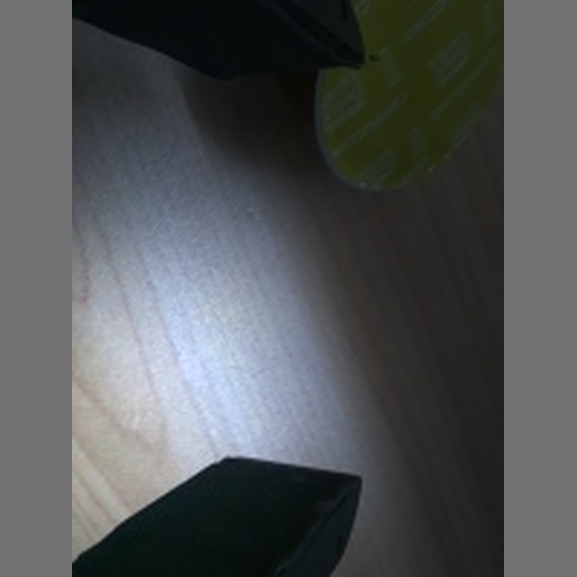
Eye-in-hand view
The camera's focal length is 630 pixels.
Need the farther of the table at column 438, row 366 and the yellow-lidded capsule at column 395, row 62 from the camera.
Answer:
the table
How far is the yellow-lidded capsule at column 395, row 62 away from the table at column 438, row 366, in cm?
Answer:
10.2 cm
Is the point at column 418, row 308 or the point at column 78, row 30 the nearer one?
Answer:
the point at column 78, row 30
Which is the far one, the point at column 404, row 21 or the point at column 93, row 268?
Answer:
the point at column 93, row 268
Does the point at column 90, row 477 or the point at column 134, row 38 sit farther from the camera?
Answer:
the point at column 90, row 477
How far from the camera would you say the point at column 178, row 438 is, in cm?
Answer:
14.9 cm
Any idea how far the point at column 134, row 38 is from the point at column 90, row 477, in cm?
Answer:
9.5 cm
